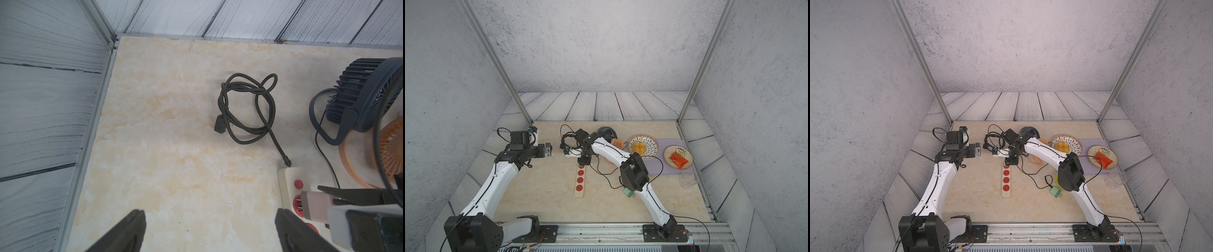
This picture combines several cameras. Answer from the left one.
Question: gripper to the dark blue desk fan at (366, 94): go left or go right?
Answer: Right

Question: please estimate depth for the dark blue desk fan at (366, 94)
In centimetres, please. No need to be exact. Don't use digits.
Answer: Twenty-three centimetres

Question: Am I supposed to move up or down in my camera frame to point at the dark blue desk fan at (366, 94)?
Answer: Up

